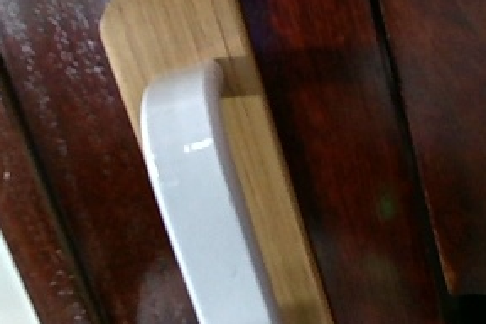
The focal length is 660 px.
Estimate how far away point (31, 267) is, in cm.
15.3
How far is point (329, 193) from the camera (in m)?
0.151
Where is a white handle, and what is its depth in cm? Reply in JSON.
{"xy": [188, 156], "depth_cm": 11.7}
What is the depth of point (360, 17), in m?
0.142
